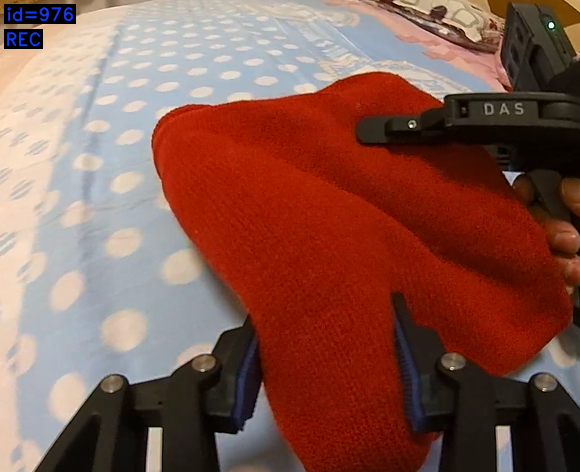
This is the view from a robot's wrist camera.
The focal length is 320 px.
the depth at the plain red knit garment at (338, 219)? 132 mm.
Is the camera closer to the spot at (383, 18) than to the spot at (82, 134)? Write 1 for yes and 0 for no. 0
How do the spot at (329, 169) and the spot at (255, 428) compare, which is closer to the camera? The spot at (255, 428).
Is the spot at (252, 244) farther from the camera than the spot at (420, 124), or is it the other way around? The spot at (420, 124).
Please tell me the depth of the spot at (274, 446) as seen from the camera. 136 mm.
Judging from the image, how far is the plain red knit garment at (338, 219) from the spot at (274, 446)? 117 mm.
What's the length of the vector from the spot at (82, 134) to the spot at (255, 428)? 341 mm.
